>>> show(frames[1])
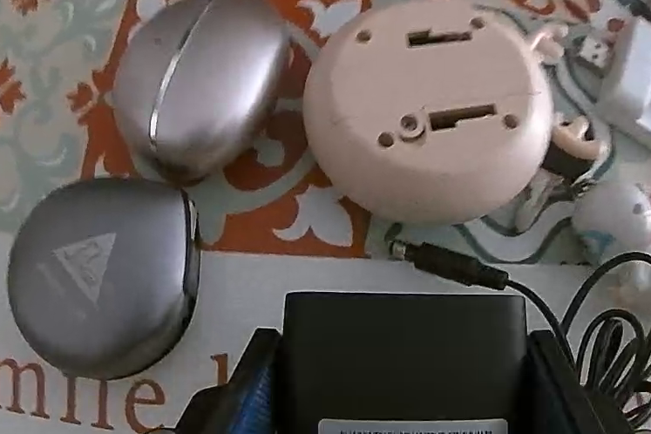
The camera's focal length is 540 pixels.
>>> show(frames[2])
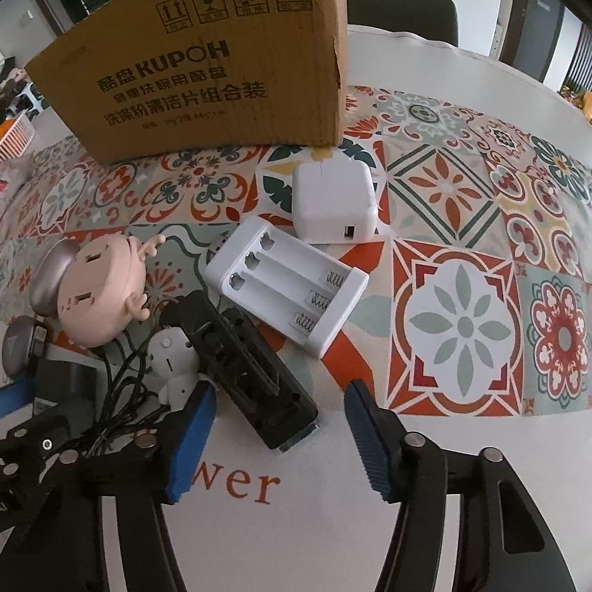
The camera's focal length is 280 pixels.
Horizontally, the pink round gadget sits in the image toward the left.
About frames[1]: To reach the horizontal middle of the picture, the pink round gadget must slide left.
